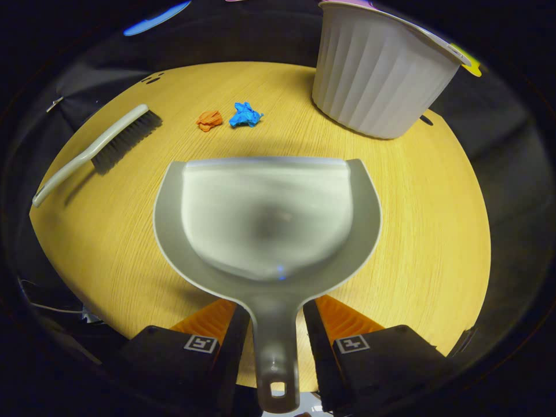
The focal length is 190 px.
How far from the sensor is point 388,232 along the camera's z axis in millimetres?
177

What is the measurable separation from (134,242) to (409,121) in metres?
0.390

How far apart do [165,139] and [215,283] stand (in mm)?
241

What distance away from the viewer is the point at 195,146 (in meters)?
0.220

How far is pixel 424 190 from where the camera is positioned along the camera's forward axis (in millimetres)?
203

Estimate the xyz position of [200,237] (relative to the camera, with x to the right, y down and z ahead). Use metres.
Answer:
(-0.075, 0.032, 0.166)

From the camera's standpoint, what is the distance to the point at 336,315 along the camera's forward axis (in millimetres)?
96

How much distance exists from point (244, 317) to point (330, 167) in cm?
17.3

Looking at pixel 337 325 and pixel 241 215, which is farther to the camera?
pixel 241 215

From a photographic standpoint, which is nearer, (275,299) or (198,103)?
(275,299)

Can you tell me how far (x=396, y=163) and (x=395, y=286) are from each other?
18.7 cm

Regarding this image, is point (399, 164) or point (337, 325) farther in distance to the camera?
point (399, 164)

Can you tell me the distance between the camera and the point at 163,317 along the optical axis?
12.8cm

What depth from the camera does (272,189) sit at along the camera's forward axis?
18.3 cm

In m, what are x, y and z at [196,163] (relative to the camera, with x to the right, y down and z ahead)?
(-0.090, -0.057, 0.185)

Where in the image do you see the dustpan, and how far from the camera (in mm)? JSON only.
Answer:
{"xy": [266, 223], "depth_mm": 173}

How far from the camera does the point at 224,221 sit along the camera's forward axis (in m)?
0.173

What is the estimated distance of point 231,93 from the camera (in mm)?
282

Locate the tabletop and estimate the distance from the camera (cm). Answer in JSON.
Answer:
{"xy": [427, 231], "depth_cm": 17.7}
